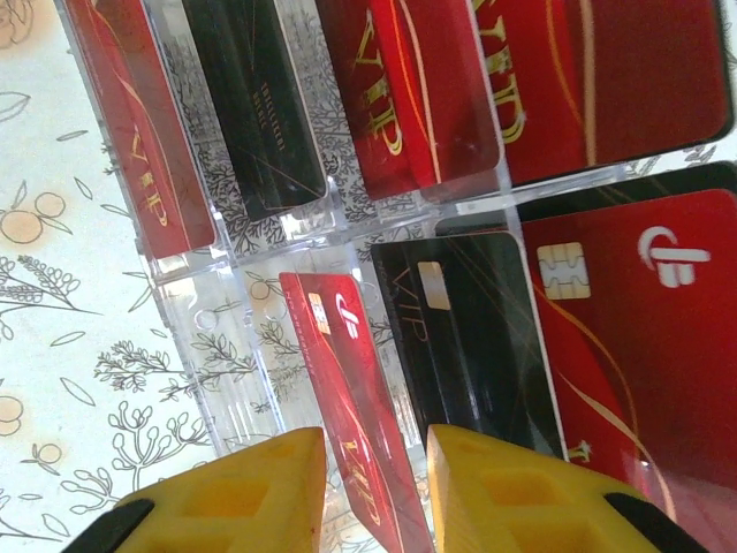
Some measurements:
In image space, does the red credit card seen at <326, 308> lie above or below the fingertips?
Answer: above
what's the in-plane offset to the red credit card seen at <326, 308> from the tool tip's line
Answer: left by 1.2 cm, then up by 1.8 cm
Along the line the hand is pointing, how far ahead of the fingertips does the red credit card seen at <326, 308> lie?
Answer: 2.8 cm
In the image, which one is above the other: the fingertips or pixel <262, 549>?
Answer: the fingertips
